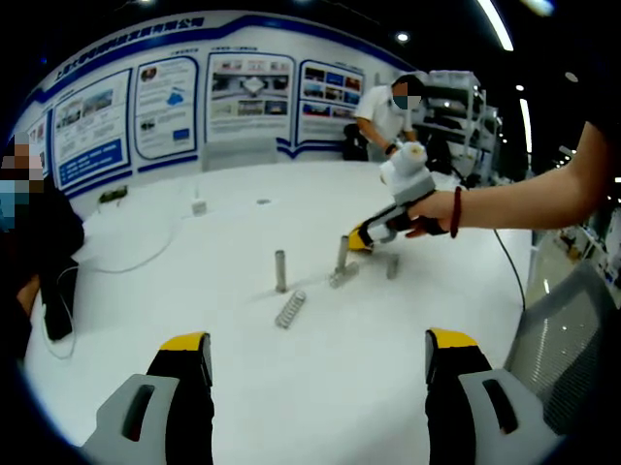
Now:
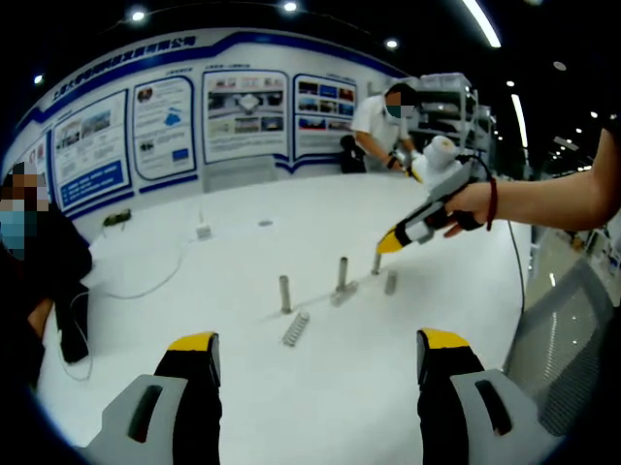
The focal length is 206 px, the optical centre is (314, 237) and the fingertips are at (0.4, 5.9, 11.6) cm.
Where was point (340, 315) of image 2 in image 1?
[338, 297]
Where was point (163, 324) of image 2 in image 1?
[151, 299]
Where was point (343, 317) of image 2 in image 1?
[342, 300]
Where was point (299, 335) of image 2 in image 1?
[293, 316]
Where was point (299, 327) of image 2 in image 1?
[294, 308]
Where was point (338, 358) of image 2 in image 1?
[335, 344]
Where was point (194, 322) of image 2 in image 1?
[183, 301]
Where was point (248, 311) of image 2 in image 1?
[241, 289]
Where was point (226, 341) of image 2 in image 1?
[217, 330]
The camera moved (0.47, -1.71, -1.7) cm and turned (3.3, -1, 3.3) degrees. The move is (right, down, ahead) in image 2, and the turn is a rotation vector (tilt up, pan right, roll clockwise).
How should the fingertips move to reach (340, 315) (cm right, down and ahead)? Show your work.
Match in image 1: (338, 297)
Lens distortion: small
Corrected for the turn = (338, 297) rotated by (-3.3, 1, -3.3) degrees = (346, 309)
Parallax in x = 346 - 340 = 6 px, too small to triangulate
Estimated depth ≈ 26.9 cm
Right of the camera ≈ 3.5 cm
Down from the camera ≈ 10.8 cm
From the fingertips = (right, down, depth) - fingertips = (3.5, 10.8, 26.9) - (0.4, 5.9, 11.6) = (3.1, 4.9, 15.3) cm
Between the fingers? no
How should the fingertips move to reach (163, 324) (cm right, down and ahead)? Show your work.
Match in image 1: (151, 299)
Lens distortion: too large to triangulate
Estimated depth ≈ 22.7 cm
Right of the camera ≈ -22.7 cm
Down from the camera ≈ 13.0 cm
From the fingertips = (right, down, depth) - fingertips = (-22.7, 13.0, 22.7) - (0.4, 5.9, 11.6) = (-23.1, 7.1, 11.1) cm
Between the fingers? no
